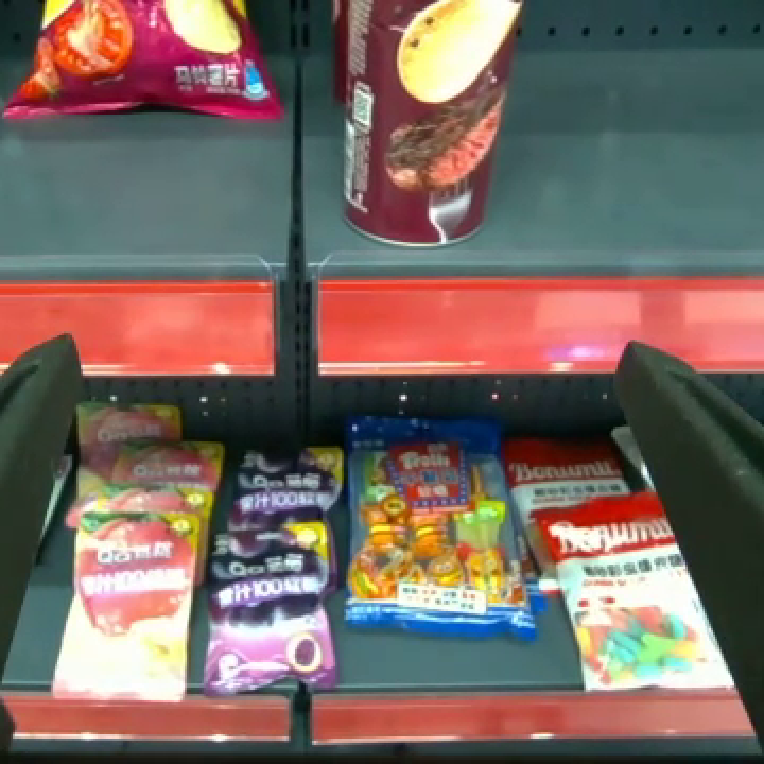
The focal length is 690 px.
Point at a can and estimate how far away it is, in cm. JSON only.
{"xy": [431, 45], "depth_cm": 24.5}
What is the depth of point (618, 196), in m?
0.330
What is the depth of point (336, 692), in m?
0.553
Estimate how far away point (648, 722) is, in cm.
56.8
